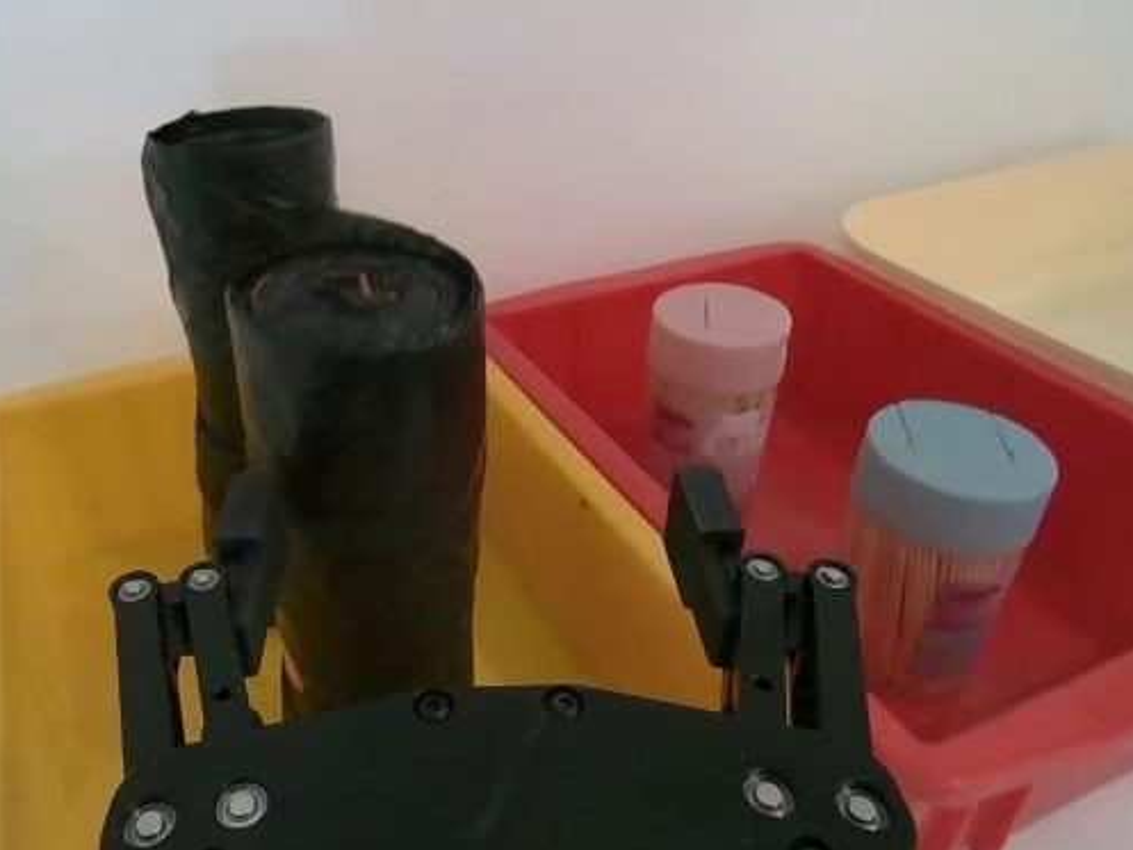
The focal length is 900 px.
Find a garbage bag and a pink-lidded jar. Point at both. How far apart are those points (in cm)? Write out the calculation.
Garbage bag: at (354, 327), depth ≈ 15.7 cm
Pink-lidded jar: at (719, 333), depth ≈ 34.1 cm
Gap across the image ≈ 12.1 cm
Depth gap = 34.1 - 15.7 = 18.4 cm
Straight-line distance = sqrt(gap across the image^2 + depth gap^2) = sqrt(12.1^2 + 18.4^2) = 22.0 cm
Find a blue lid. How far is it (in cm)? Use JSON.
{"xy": [958, 477], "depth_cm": 25.9}
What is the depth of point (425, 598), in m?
0.19
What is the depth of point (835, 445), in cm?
43.2
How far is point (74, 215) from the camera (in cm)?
33.0
